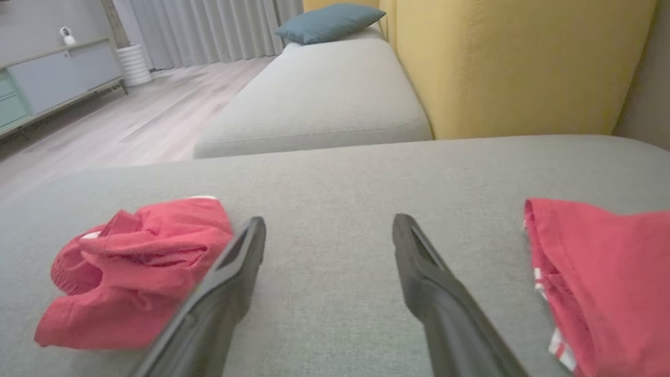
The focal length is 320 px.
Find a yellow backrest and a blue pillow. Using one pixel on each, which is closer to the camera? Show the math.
Yellow backrest: pixel (517, 27), depth ≈ 49.0 cm
Blue pillow: pixel (326, 24), depth ≈ 160.9 cm
Comparison: 49.0 < 160.9
Answer: yellow backrest
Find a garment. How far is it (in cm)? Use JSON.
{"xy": [636, 270], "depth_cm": 20.3}
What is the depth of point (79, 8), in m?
2.80
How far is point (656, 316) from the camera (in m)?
0.18
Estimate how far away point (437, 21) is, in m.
0.65
